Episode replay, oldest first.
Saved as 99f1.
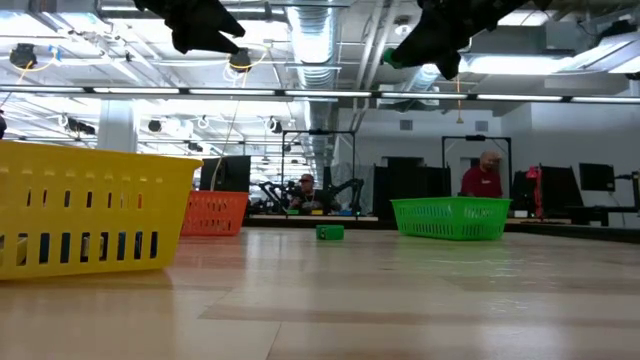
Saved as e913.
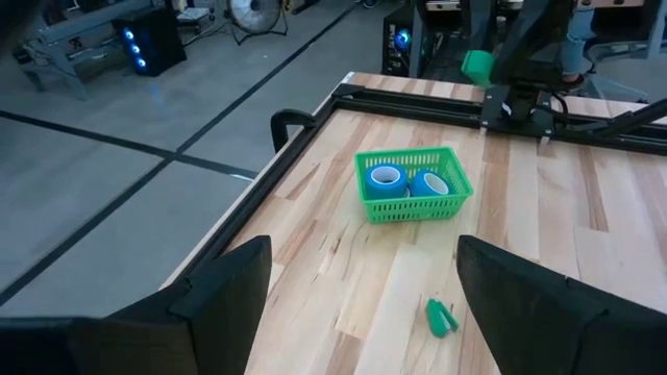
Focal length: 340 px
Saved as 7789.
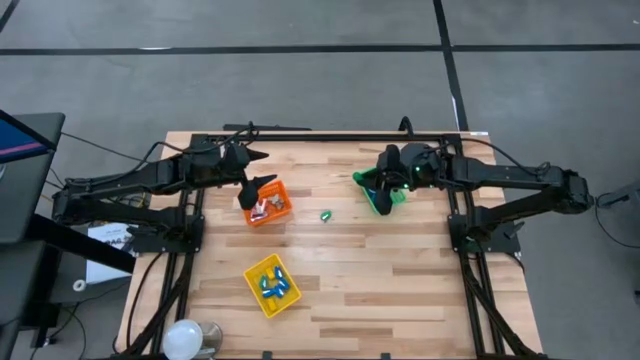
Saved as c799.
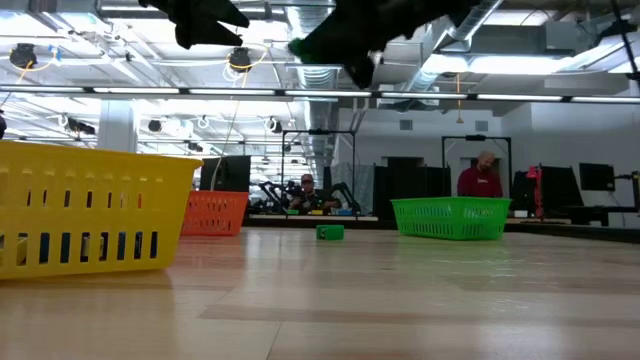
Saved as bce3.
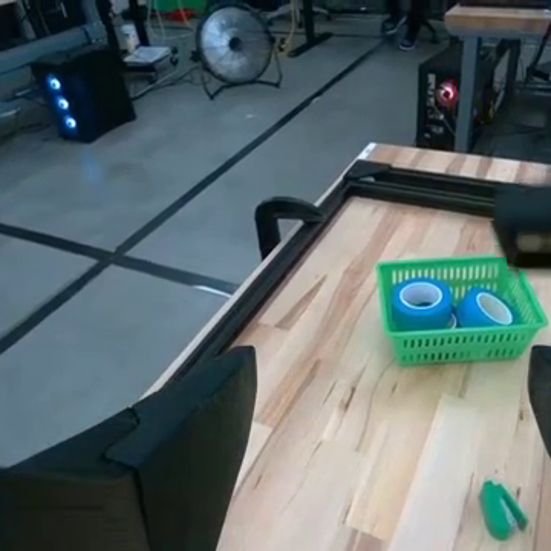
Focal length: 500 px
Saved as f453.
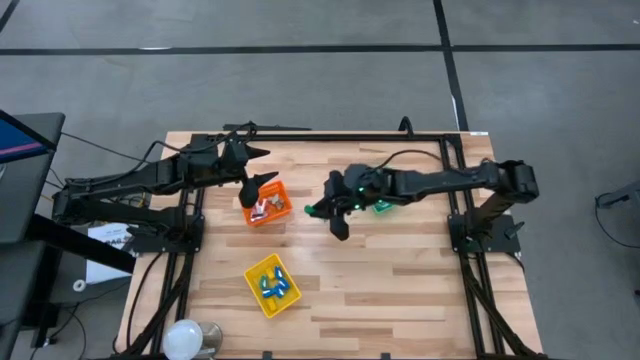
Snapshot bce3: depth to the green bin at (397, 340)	18.3 inches
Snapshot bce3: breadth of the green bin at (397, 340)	6.0 inches
